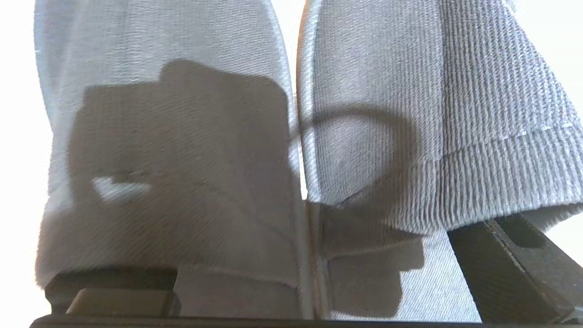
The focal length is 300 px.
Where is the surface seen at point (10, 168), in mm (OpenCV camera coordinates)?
(-125, 1, 128)

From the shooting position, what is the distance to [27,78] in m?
0.126

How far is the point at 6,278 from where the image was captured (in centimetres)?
12.9

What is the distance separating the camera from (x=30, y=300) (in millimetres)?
130

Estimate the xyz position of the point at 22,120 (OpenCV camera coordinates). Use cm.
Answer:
(-11.9, -2.0, 12.7)

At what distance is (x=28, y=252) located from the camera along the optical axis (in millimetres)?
129

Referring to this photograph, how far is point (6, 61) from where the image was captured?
0.412 ft

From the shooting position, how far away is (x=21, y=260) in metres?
0.129

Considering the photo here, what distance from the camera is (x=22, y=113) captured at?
127 millimetres

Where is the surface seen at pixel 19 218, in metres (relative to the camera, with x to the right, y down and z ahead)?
(-0.121, 0.023, 0.128)

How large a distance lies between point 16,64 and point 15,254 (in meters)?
0.083

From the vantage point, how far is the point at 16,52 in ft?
0.411

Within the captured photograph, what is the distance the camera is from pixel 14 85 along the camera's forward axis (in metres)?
0.126
